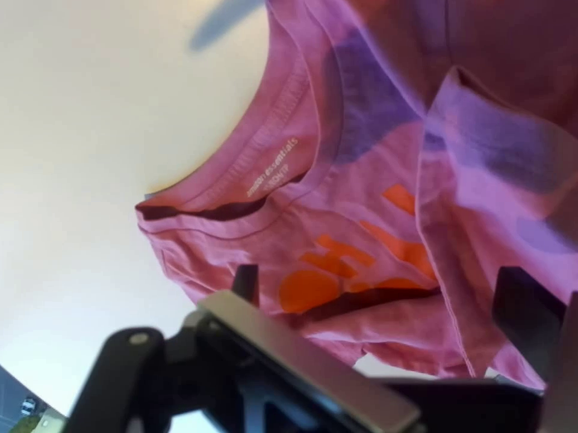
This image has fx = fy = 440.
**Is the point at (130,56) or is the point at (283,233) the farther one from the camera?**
point at (283,233)

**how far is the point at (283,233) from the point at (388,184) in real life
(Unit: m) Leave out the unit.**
0.061

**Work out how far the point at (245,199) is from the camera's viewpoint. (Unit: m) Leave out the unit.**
0.230

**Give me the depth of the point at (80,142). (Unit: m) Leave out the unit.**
0.235

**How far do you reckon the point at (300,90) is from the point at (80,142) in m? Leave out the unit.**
0.126

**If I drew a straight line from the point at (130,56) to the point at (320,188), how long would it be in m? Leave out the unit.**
0.104

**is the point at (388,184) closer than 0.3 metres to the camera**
yep

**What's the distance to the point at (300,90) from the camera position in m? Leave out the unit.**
0.184

